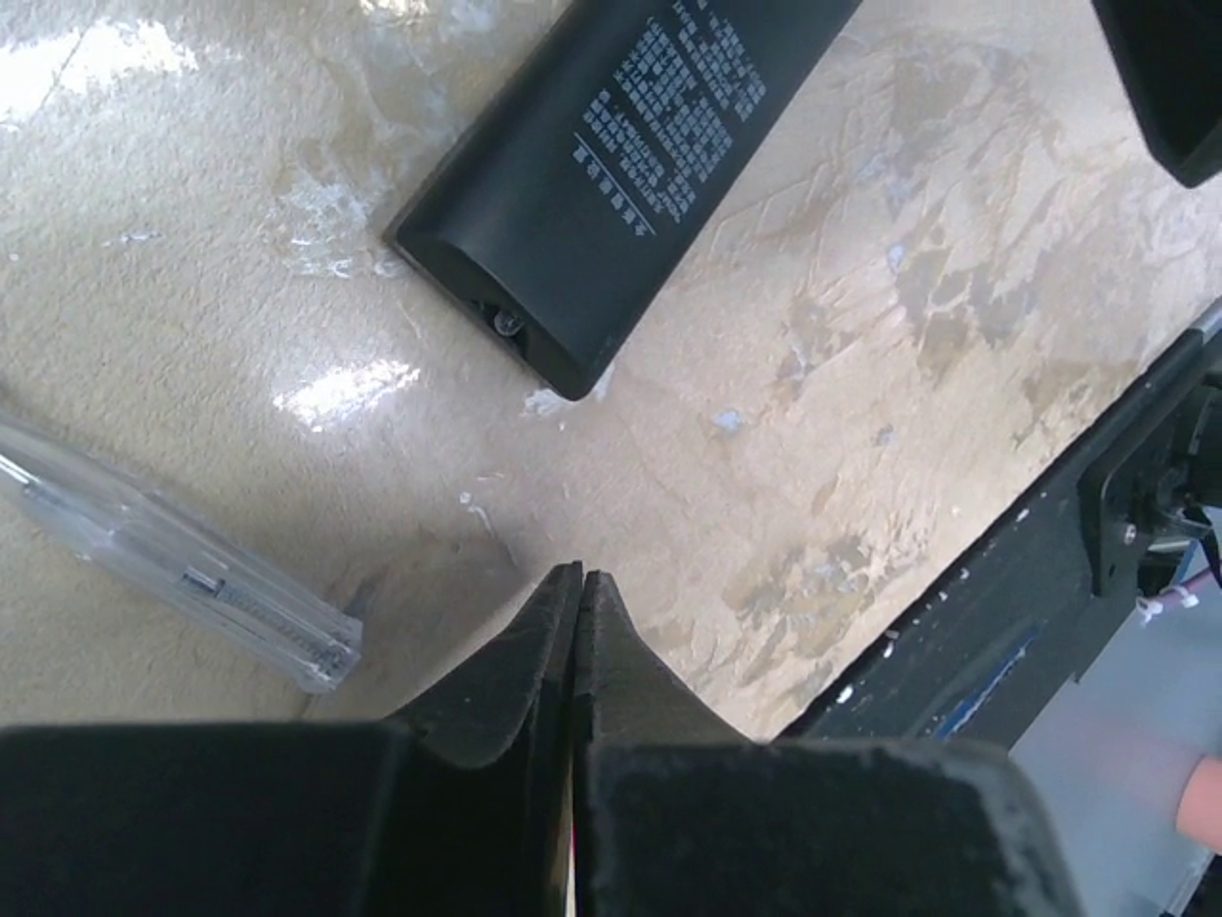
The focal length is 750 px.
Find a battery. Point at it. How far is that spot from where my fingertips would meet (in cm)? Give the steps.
Where the fingertips would meet: pixel (582, 587), depth ≈ 14.8 cm
Battery: pixel (575, 195), depth ≈ 13.0 cm
Forward = object depth − fingertip depth = 13.0 − 14.8 = -1.8 cm
Right of the fingertips ≈ 0.0 cm
Down from the fingertips ≈ -7.1 cm
Total distance = √(forward² + right² + down²) = √((-1.8)² + 0.0² + (-7.1)²) = 7.3 cm
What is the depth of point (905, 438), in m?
0.237
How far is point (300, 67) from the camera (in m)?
0.113
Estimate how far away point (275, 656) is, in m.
0.125
